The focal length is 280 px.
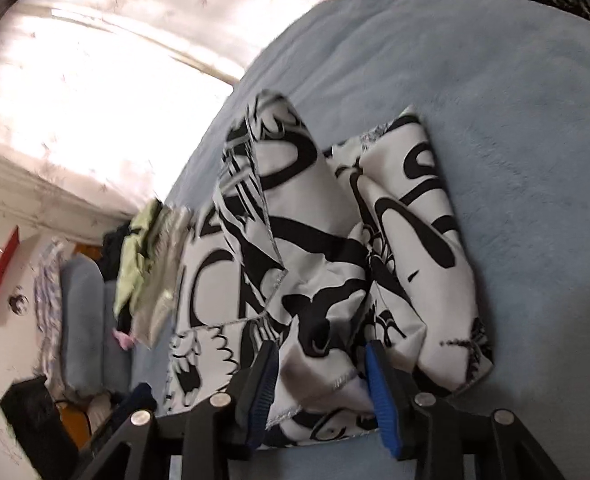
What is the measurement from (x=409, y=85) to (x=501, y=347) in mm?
235

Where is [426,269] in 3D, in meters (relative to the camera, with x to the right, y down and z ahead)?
(0.059, 0.012, 0.112)

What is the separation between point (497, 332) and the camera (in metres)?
0.095

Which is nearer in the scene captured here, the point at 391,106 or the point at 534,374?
the point at 534,374

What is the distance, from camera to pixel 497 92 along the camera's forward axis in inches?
5.44

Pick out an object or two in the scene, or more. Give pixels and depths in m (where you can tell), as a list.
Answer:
- curtained window [96,79]
- bed [544,191]: 0.096 m
- folded garment [320,258]

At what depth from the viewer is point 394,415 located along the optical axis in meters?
0.059

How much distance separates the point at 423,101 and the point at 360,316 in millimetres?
190

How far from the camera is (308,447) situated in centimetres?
15.3

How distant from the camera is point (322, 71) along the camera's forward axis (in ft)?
1.285

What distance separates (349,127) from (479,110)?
13.4 cm

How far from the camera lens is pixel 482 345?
9.4cm

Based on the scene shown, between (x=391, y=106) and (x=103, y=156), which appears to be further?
(x=103, y=156)

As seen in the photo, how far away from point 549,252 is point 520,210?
28 millimetres

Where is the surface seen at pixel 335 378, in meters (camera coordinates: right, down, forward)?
(0.016, 0.058, 0.104)

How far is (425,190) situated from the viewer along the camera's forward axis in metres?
0.146

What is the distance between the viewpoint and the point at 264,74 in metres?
0.706

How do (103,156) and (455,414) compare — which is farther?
(103,156)
